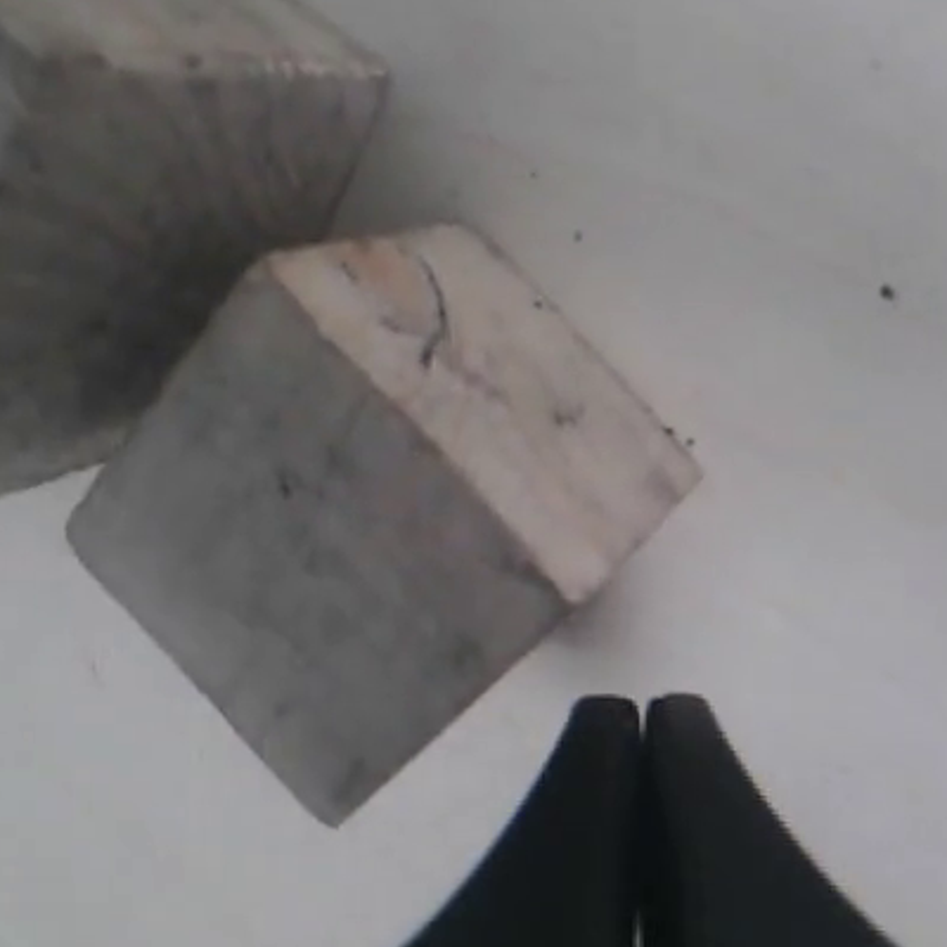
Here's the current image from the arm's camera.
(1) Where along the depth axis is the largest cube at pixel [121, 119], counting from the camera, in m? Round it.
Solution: About 0.10 meters
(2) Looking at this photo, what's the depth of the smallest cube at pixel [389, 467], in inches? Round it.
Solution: About 4 inches
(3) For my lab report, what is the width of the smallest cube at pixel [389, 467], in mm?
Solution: About 52 millimeters
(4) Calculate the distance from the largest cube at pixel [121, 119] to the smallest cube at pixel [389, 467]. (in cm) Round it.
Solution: About 4 centimeters
